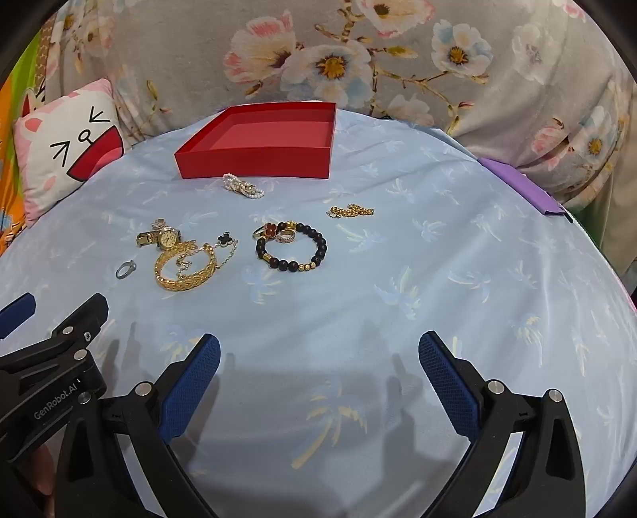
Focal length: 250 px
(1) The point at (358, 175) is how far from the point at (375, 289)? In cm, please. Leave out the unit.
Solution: 22.4
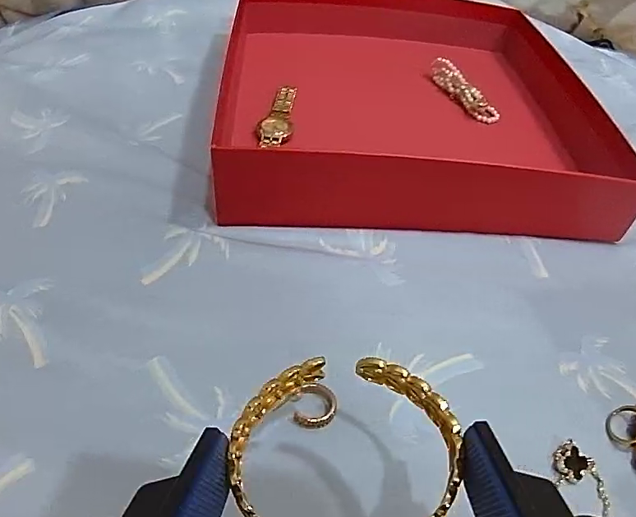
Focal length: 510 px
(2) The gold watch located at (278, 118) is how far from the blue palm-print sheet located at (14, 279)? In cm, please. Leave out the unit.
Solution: 18.2
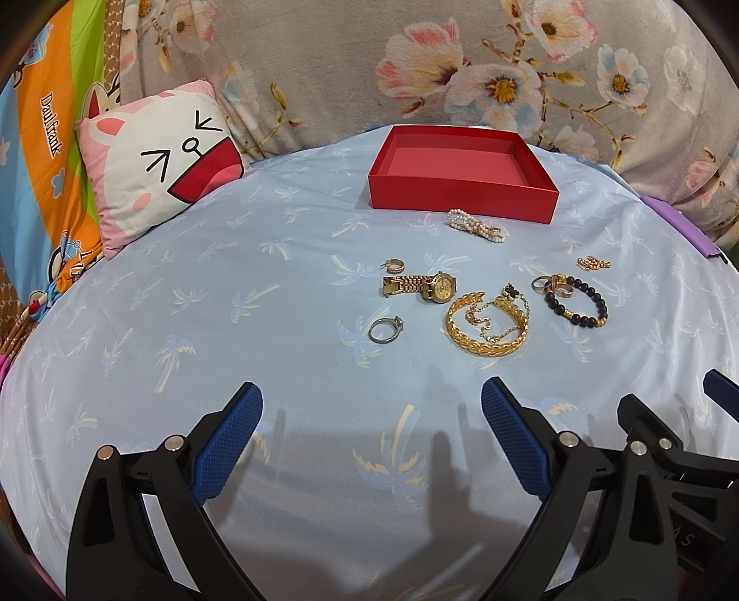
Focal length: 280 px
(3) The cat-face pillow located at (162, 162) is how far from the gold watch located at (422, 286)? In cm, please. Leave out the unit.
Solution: 51.8
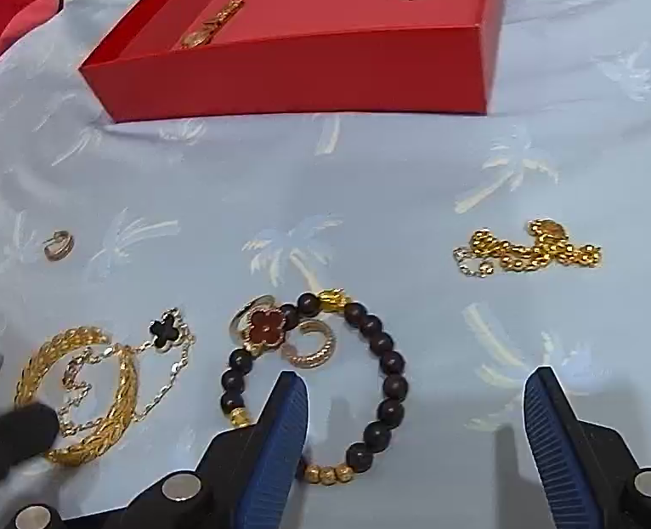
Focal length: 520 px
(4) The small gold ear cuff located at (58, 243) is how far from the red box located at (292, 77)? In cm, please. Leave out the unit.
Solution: 14.8
